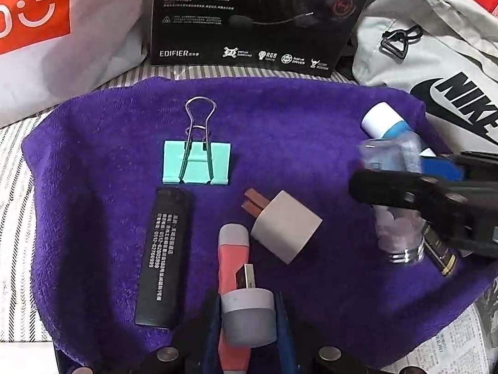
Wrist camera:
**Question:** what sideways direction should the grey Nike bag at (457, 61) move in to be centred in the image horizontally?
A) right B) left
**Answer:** B

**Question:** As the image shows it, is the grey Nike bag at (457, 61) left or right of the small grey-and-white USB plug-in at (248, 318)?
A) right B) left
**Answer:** A

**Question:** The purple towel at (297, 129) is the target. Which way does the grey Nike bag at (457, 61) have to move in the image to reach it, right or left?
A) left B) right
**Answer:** A

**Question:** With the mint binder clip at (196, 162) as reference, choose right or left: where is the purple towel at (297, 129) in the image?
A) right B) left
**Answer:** A

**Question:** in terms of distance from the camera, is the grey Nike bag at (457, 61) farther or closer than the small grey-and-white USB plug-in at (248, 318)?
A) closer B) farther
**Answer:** B

